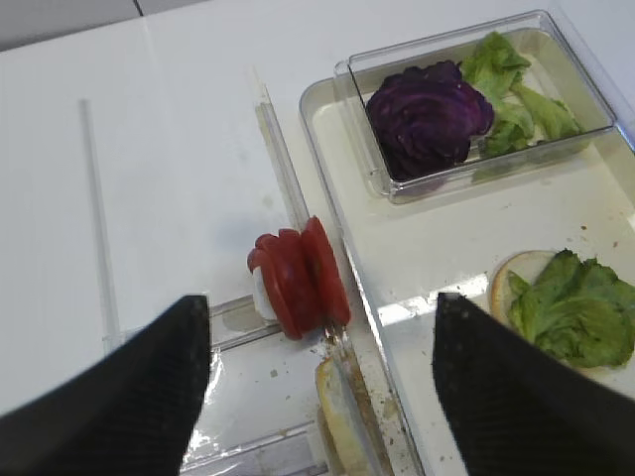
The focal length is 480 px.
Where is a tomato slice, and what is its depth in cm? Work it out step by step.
Pixel: (318, 252)
Endpoints: (308, 220), (339, 323)
Size in the image = sqrt((339 - 308)^2 + (323 - 220)^2) = 108 px
True size ≈ 7.8 cm
Distance = focal length * true size / size in the image = 480 * 7.8 / 108 = 34.7 cm
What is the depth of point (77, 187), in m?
0.44
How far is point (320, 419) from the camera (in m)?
0.29
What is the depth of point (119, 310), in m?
0.39
